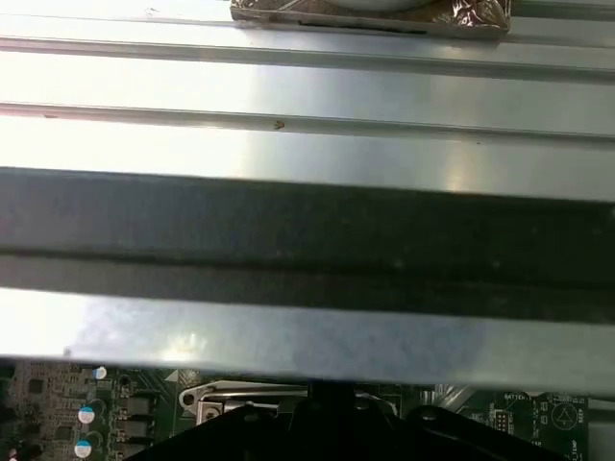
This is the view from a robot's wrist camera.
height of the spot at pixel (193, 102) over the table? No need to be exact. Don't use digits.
Zero inches
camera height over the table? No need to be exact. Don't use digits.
Eight inches
